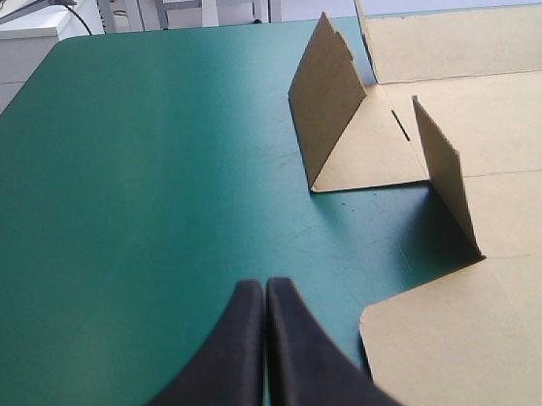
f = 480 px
<question>Quick one: depth of the point at (445,31)?</question>
<answer>23.6 inches.</answer>
<question>Now find how far the point at (231,246) is from the point at (134,373).</question>
<answer>4.7 inches.</answer>
<question>Is the point at (532,20) at a shallower depth than the point at (37,335)?</question>
<answer>No.</answer>
<question>I want to know how far the point at (159,340) is from the camera.</question>
<answer>12.5 inches.</answer>
<question>Distance of the point at (134,373) from camera < 20 inches?</question>
<answer>Yes.</answer>
<question>How far does the point at (231,246) lie from the point of view of this shot?</question>
<answer>14.9 inches.</answer>
<question>how far away is the point at (7,291) from the camera in this shot</question>
<answer>13.9 inches.</answer>
